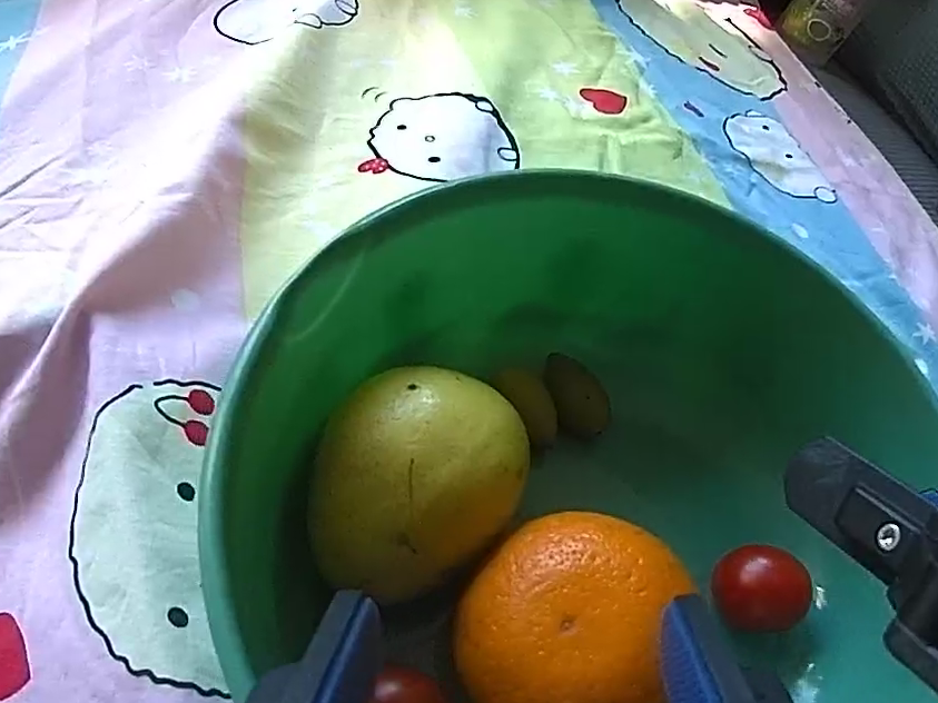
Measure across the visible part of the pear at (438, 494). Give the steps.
Physical size: about 5.3 cm
Endpoints: (316, 449), (512, 522)
Size in pixels = sqrt((512 - 316)^2 + (522 - 449)^2) = 209 px
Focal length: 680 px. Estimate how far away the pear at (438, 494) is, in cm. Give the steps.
Depth = focal length * physical size / size in pixels = 680 * 5.3 / 209 = 17.2 cm
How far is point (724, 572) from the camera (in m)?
0.21
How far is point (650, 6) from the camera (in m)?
0.45
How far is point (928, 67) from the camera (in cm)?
48.5
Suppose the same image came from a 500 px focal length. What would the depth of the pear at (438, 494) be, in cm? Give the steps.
Depth = focal length * physical size / size in pixels = 500 * 5.3 / 209 = 12.7 cm
